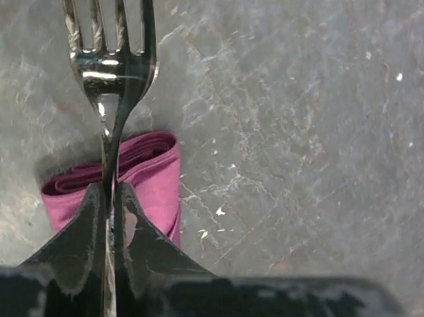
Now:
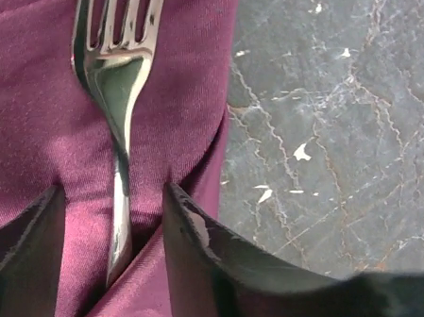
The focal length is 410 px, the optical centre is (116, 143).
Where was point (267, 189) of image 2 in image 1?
[205, 231]
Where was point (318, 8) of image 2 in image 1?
[215, 152]
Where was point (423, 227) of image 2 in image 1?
[302, 238]
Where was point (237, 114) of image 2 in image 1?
[184, 200]
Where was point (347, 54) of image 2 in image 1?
[233, 166]
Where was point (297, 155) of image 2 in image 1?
[218, 213]
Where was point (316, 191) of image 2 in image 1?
[232, 229]
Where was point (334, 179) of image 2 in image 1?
[241, 221]
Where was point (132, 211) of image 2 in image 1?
hidden
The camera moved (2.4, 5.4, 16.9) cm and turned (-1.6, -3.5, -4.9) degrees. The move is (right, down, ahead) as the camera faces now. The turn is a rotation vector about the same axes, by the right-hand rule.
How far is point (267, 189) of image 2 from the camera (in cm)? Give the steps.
Match in image 1: (205, 231)
Lens distortion: small
Corrected for the turn = (205, 231) rotated by (1.6, 3.5, 4.9) degrees = (223, 229)
Parallax in x = 223 − 267 = -44 px
Pixels from centre = 223 − 116 = 107 px
Depth = (focal length × move right − pixels from centre × move ahead) ÷ parallax = (410 × 2.4 − 107 × 16.9) ÷ (-44) = (984 − 1808.3) ÷ (-44) = -824.3 ÷ (-44) = 18.7 cm
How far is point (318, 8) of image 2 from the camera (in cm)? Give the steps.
Match in image 1: (215, 152)
Lens distortion: small
Corrected for the turn = (215, 152) rotated by (1.6, 3.5, 4.9) degrees = (241, 150)
Parallax in y = 150 − 8 = 142 px
Pixels from centre = 150 − 143 = 7 px
Depth = (focal length × move down − pixels from centre × move ahead) ÷ parallax = (410 × 5.4 − 7 × 16.9) ÷ 142 = (2214 − 118.3) ÷ 142 = 2095.7 ÷ 142 = 14.8 cm
